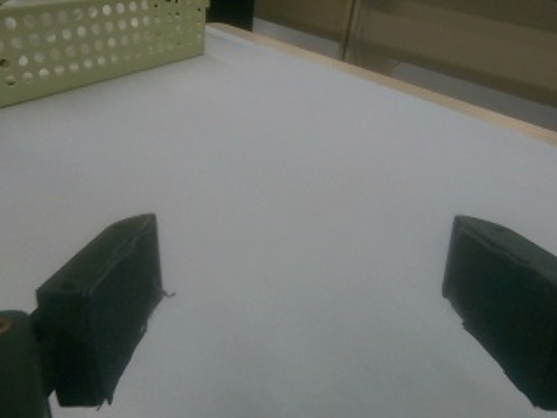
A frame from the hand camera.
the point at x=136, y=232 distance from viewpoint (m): 0.084
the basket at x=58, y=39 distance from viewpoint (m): 0.347
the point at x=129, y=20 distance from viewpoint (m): 0.393
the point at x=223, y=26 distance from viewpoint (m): 0.679
